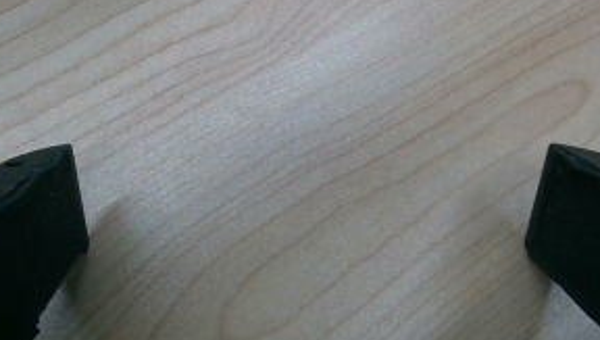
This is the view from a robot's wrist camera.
lens-to-spot at pixel (267,111) distance (m) ... 0.108
measured distance the spot at pixel (111,170) to the spot at pixel (503,251) (m) ... 0.087
closer one (the spot at pixel (111,170), the spot at pixel (44,215)) ... spot at pixel (44,215)
the spot at pixel (503,251) distance from viewpoint (m) ... 0.098
the spot at pixel (167,78) depth from viewpoint (m) ... 0.110
the spot at pixel (44,215) to the spot at pixel (267,111) dist (m) ... 0.054
